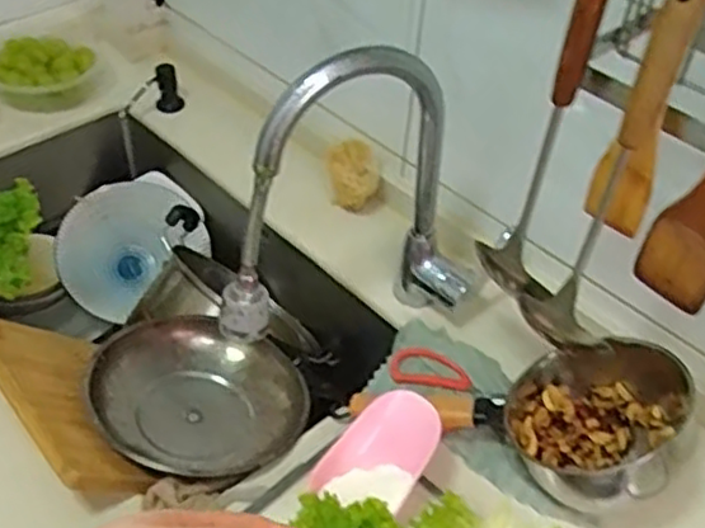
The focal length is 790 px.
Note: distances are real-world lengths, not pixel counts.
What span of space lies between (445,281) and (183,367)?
300 millimetres

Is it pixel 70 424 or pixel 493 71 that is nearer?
pixel 70 424

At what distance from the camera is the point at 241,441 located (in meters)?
0.81

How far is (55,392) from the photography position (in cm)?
77.4

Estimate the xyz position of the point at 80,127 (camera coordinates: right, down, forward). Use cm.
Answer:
(-40.2, -20.2, 117.3)

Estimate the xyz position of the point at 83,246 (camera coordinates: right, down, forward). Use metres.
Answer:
(-0.378, -0.024, 1.112)

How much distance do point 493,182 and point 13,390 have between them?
56.0 cm

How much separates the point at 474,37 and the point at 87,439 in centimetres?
57.8

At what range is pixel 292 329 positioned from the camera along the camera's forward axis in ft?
3.75

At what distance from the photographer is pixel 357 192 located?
0.99 meters

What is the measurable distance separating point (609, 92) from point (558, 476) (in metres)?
0.34

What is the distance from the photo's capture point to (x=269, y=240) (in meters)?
1.05

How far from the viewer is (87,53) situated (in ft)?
3.95

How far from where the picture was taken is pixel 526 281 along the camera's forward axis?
0.70m

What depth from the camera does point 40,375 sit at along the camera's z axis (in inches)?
31.13

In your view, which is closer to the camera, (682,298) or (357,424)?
(682,298)

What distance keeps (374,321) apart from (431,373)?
209 mm

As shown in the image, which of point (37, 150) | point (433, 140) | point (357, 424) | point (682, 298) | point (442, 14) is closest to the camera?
point (682, 298)

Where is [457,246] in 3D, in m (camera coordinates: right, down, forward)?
(0.124, -0.020, 0.935)

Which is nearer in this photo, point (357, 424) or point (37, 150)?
point (357, 424)

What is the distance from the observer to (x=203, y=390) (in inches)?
33.67

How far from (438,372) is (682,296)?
1.024 feet

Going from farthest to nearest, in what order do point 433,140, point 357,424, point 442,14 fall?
point 442,14, point 433,140, point 357,424
